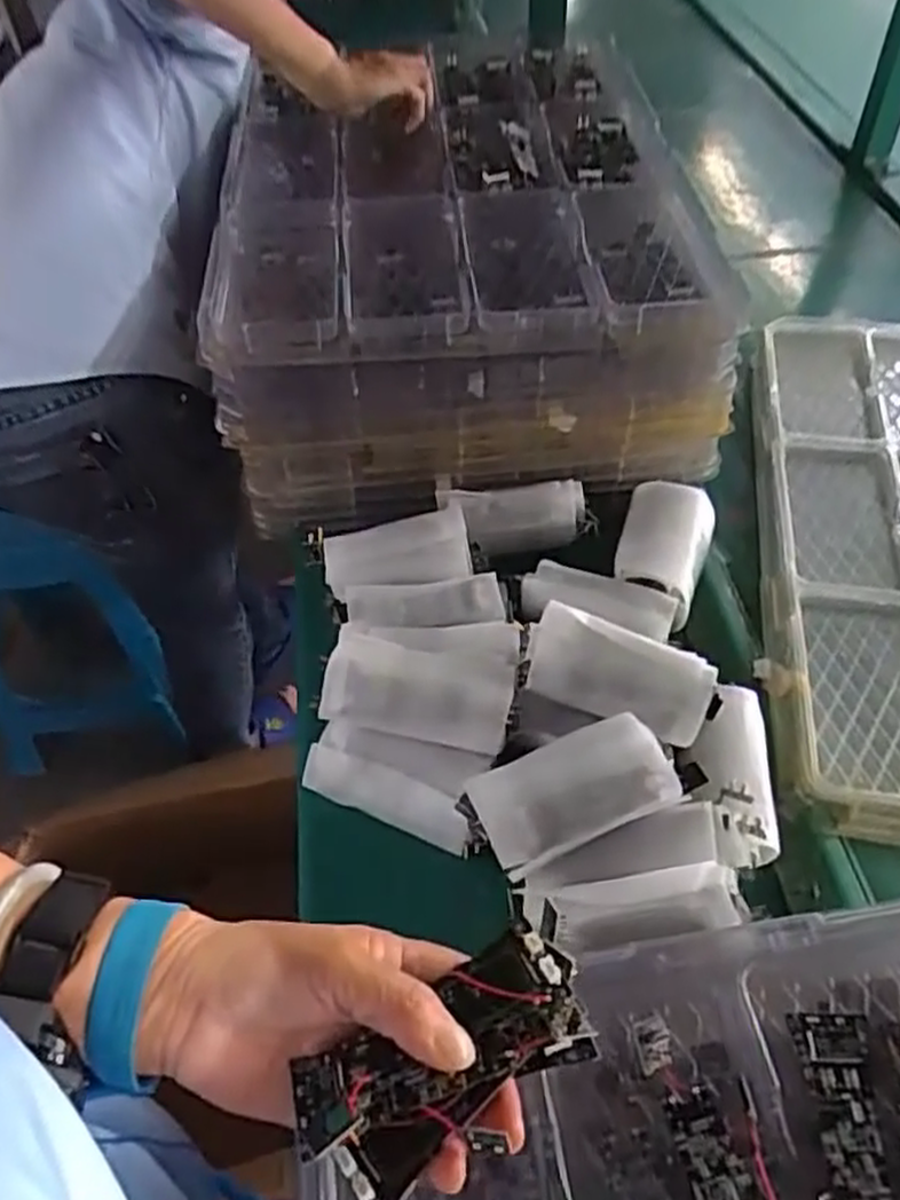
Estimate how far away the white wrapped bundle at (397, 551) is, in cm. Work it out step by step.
Endpoints: (324, 566), (467, 537)
Physical size ≈ 11.4 cm
Apparent size = sqrt((467 - 324)^2 + (566 - 537)^2) = 146 px
Focal length ≈ 860 px
Distance = focal length * physical size / apparent size = 860 * 11.4 / 146 = 67.2 cm
